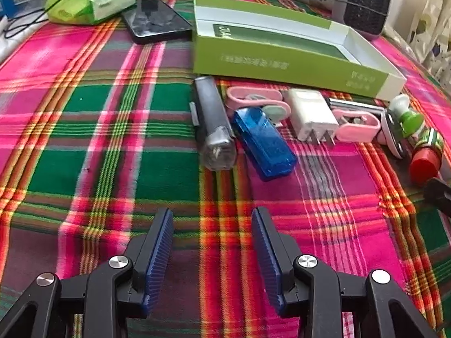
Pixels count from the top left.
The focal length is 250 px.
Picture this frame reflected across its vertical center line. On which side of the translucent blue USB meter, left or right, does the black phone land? Right.
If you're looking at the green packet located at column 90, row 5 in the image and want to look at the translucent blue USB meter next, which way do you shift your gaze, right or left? Right.
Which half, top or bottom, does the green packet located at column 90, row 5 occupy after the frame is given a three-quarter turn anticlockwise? Top.
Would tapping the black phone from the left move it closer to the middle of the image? Yes.
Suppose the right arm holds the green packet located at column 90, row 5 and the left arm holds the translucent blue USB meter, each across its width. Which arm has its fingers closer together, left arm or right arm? Left arm.
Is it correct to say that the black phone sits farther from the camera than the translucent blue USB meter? Yes.
